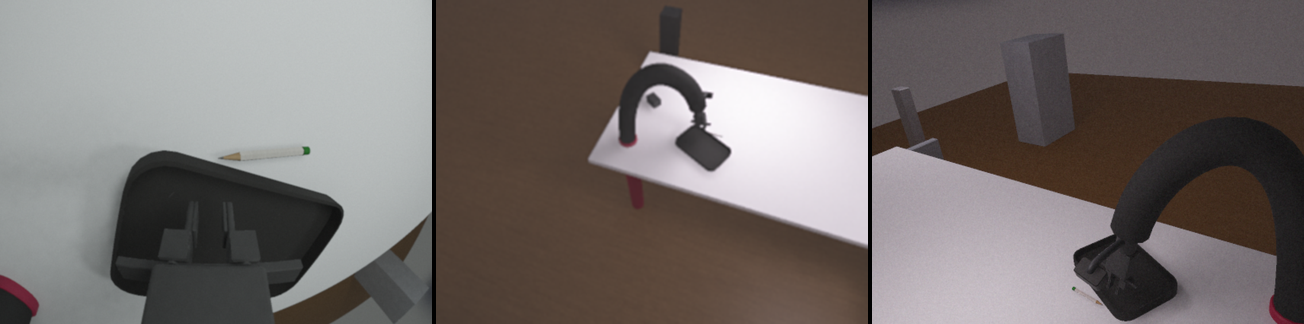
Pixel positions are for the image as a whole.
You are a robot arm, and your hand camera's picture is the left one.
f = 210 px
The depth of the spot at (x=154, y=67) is 13.0 cm.
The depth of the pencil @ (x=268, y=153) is 16.8 cm.
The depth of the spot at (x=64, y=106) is 12.2 cm.
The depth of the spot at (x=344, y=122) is 18.6 cm.
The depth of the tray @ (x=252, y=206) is 19.1 cm.
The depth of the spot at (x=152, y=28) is 11.9 cm.
